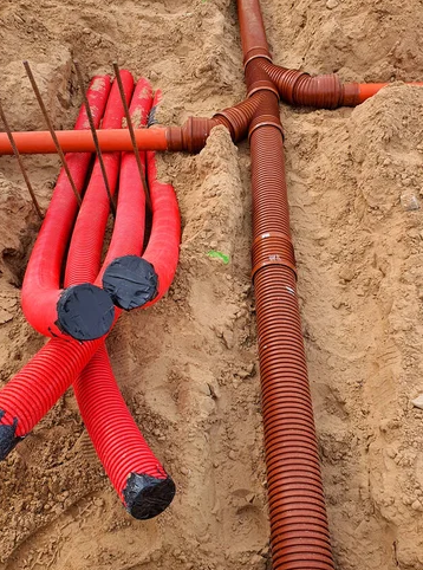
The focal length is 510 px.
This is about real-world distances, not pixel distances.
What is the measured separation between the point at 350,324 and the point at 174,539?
5.41 ft

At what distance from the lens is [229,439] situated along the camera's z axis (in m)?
2.82

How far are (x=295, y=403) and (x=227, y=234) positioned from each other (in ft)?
3.91

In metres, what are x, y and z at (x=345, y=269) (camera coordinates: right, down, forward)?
(0.91, -0.11, 3.46)

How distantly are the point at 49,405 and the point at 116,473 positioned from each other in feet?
1.45

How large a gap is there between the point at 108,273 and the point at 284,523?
1425 mm

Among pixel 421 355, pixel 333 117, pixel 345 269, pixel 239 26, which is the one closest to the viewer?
pixel 421 355

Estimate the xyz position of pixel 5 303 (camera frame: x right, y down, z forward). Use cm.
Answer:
(-125, 11, 307)

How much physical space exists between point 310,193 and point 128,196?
55.1 inches

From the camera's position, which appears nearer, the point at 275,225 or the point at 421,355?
the point at 421,355

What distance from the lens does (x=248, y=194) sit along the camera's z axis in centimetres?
391

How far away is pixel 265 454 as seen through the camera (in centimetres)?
271

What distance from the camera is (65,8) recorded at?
501 centimetres

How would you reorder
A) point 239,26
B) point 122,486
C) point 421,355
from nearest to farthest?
1. point 122,486
2. point 421,355
3. point 239,26

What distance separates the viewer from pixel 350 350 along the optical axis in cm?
314

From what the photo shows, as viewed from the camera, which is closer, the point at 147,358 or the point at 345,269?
the point at 147,358

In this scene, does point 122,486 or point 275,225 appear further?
point 275,225

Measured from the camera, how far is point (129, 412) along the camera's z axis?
2533 millimetres

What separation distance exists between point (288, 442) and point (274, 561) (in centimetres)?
53

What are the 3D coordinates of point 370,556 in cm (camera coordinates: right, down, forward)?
(76, 131, 250)

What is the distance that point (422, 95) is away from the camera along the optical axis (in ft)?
12.3

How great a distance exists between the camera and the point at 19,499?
244 cm

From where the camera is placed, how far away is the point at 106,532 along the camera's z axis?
2.38 metres
